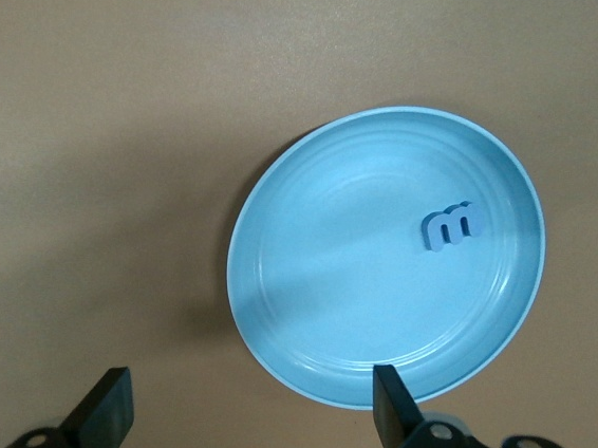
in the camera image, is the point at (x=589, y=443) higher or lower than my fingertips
Lower.

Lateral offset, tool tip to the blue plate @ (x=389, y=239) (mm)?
Right: 82 millimeters.

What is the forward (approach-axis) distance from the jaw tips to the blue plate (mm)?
105 millimeters.

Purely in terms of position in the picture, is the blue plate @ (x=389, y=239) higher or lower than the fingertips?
Higher.

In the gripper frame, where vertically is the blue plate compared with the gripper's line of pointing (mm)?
Up: 37 millimeters.

